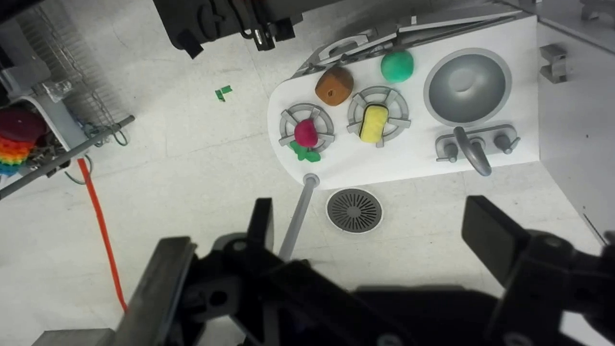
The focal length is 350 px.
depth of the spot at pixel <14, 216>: 2.12 metres.
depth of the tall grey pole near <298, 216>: 0.84 metres.
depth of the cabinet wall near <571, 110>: 0.56 metres.
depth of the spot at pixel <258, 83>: 1.36 metres.
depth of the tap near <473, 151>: 0.62 metres.
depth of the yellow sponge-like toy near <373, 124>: 0.76 metres.
